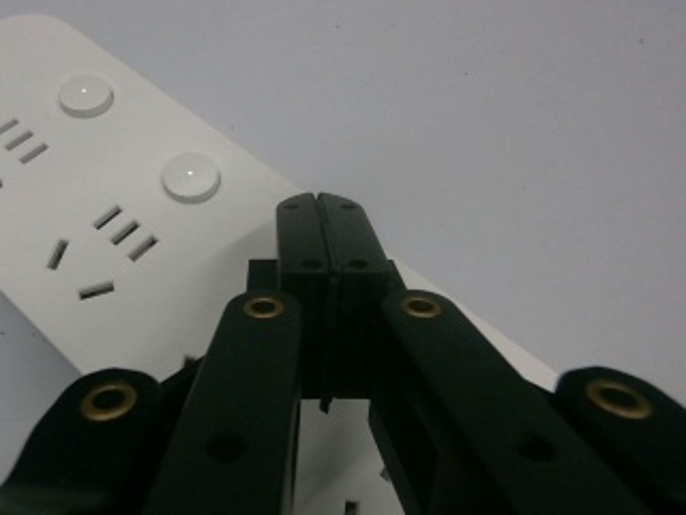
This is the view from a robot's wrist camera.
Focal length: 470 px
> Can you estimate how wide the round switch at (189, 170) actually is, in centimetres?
1.4 centimetres or so.
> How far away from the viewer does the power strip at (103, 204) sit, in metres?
Its depth is about 0.113 metres.
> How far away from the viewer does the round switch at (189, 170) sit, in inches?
It's 4.6 inches away.
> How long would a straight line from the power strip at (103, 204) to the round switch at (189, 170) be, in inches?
Close to 0.9 inches.
